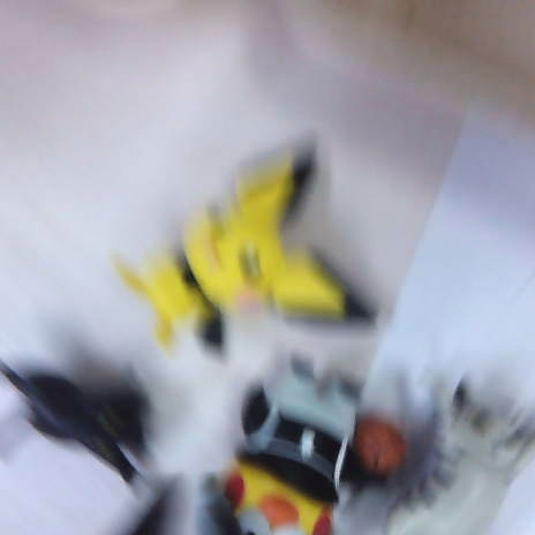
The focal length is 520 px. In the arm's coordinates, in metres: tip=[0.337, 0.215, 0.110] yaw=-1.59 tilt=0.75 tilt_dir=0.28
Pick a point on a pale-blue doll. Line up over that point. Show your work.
Pale-blue doll: pixel (303, 456)
Going straight down, the gripper lands at: (267, 438)
Gap right in the picture ≈ 0.010 m
Gap up in the picture ≈ -0.004 m
Picture right, in the arm's axes = (cos(yaw), sin(yaw)) = (cos(-1.59), sin(-1.59)) = (-0.019, -1.000)
Picture up, in the arm's axes = (-sin(yaw), cos(yaw)) = (1.000, -0.019)
Move = gap right * picture right + gap up * picture up = 0.010 * (-0.019, -1.000) + (-0.004) * (1.000, -0.019) = (-0.004, -0.010) m
Target = tip + move = (0.337, 0.215) + (-0.004, -0.010) = (0.333, 0.205) m
Length of the move = sqrt((-0.004)^2 + (-0.010)^2) = 0.011 m
Lined up before moving (within 0.02 m)? 0.011 < 0.02, so yes
